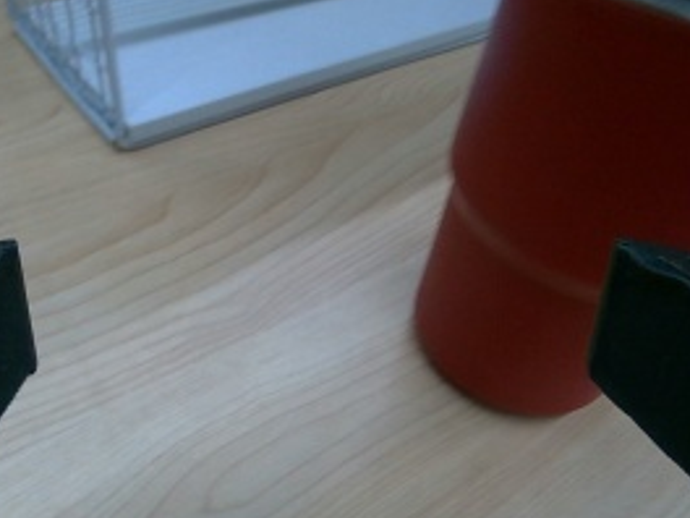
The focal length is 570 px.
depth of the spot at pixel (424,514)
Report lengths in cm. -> 18
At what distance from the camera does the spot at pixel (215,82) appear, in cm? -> 31
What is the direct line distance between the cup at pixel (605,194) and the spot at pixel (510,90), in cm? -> 3
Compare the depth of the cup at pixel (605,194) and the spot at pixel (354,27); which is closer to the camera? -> cup at pixel (605,194)
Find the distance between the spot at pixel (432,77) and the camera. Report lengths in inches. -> 14
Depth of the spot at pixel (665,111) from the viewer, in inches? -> 5
